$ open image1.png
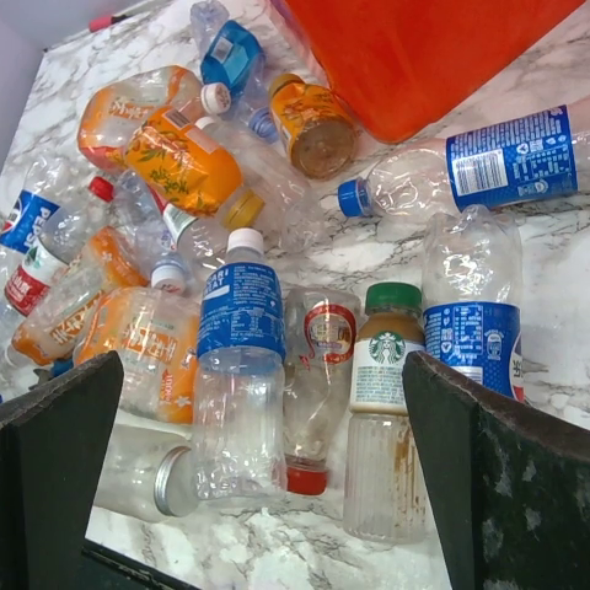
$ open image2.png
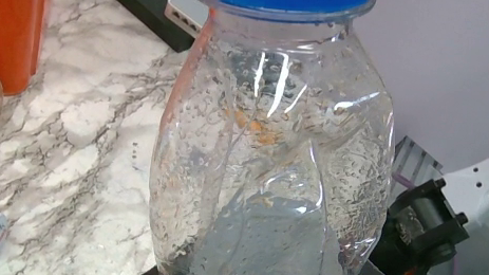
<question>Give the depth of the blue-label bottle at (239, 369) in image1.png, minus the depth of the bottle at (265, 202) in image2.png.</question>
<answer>26.5cm</answer>
